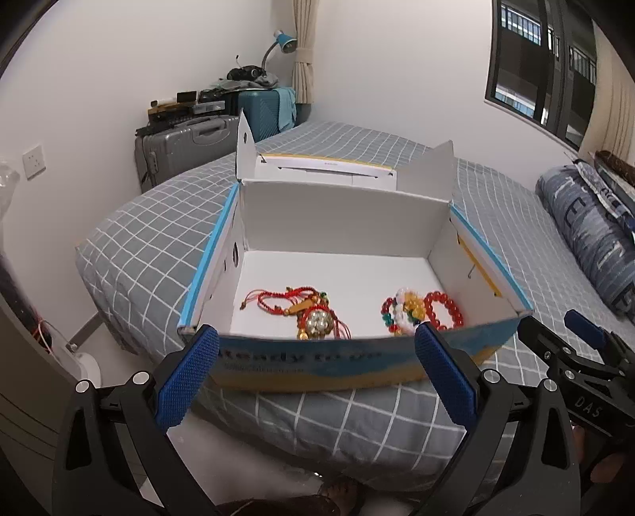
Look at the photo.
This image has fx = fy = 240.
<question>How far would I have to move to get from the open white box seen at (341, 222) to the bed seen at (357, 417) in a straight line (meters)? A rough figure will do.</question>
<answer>0.27m</answer>
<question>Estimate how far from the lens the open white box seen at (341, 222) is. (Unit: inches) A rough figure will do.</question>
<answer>14in</answer>
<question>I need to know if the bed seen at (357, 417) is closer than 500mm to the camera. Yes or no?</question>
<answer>Yes</answer>
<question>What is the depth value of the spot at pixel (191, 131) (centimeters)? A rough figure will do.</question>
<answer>69cm</answer>
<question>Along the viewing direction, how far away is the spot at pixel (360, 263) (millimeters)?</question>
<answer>390mm</answer>
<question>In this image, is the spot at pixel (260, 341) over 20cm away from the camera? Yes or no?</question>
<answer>No</answer>
